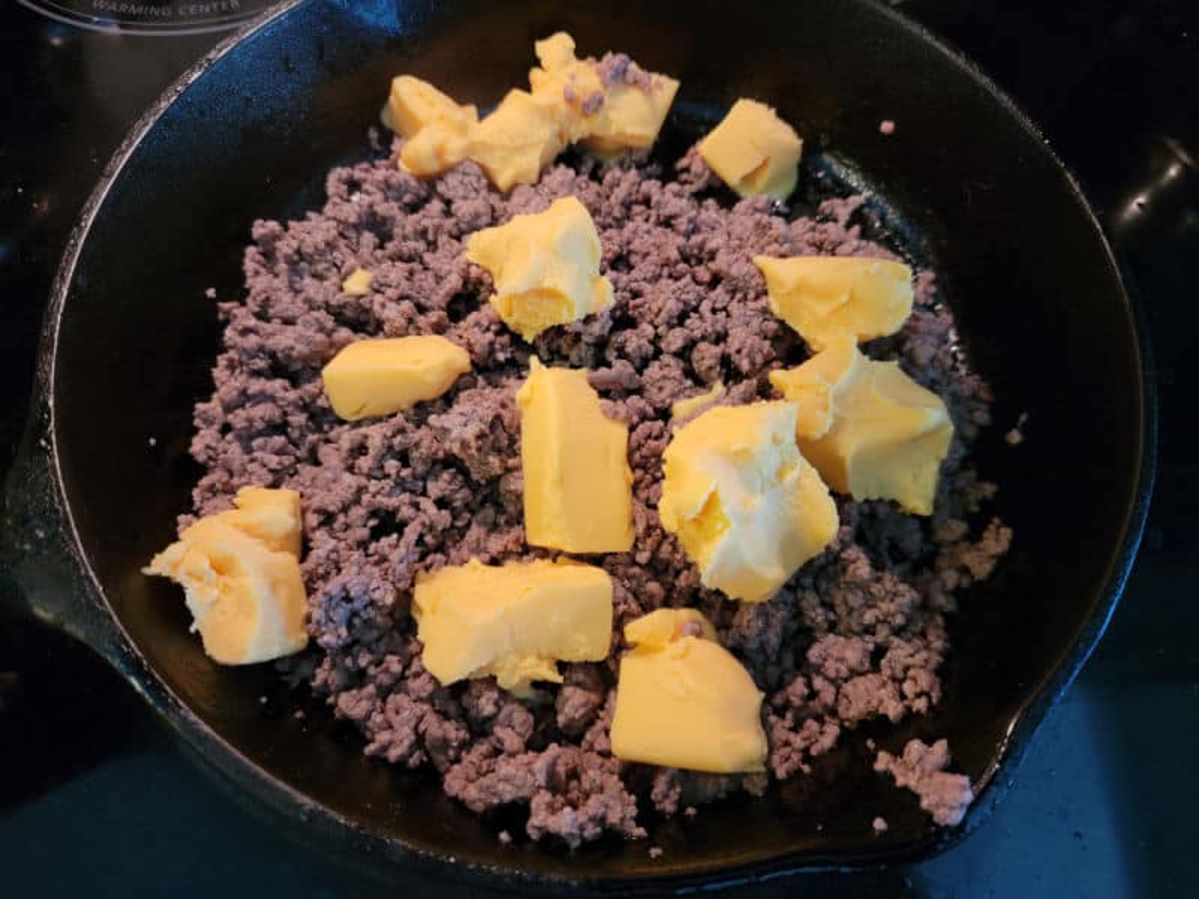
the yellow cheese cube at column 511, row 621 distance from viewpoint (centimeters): 32.8
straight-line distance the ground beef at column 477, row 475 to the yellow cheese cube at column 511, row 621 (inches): 1.9
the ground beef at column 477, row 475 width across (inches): 9.3
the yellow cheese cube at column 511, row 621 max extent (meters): 0.051
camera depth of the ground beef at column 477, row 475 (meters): 0.356
